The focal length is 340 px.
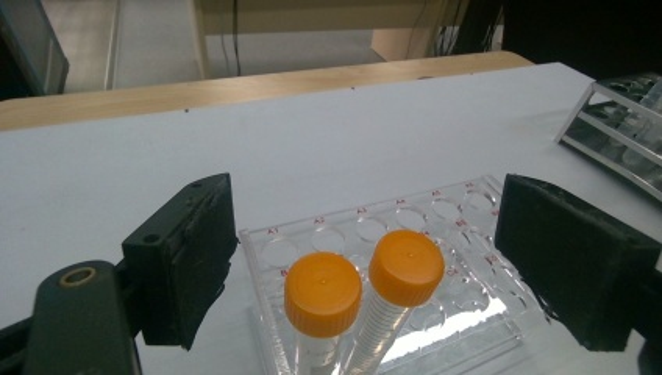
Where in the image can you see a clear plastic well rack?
(455, 227)

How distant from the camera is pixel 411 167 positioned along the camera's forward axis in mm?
325

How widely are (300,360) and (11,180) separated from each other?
0.290 metres

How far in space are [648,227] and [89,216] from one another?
1.504ft

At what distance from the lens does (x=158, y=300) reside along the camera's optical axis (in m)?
0.066

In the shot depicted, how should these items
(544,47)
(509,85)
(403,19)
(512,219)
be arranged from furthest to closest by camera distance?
(403,19) > (544,47) > (509,85) > (512,219)

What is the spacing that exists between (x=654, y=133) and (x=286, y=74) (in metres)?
0.417

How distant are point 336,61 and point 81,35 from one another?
162.1 cm

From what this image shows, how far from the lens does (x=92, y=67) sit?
1827mm

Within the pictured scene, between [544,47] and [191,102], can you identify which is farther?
[544,47]

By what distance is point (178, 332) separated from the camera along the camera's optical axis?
69 mm

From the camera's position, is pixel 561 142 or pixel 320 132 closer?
pixel 320 132

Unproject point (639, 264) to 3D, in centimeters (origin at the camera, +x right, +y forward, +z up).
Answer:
(6.1, 6.6, -1.5)

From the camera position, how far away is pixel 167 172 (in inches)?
11.30

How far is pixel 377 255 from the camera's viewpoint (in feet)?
0.327

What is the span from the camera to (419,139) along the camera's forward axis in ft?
1.185

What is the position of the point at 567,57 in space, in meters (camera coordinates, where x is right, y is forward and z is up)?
(0.818, 1.161, 0.451)

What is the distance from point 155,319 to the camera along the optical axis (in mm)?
68
